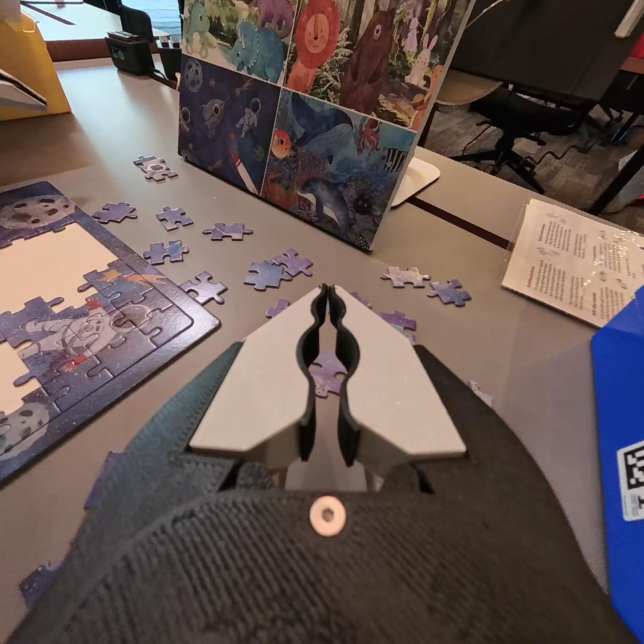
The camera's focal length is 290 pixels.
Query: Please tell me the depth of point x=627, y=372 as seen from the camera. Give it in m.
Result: Roughly 0.19 m.
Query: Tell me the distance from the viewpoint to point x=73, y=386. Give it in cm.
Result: Roughly 19 cm.
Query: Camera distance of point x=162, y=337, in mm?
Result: Roughly 222 mm.
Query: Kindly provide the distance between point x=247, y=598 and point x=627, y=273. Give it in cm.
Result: Roughly 45 cm.
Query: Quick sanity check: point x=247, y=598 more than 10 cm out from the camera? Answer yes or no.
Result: No.
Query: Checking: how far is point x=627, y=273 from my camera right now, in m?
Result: Roughly 0.31 m.
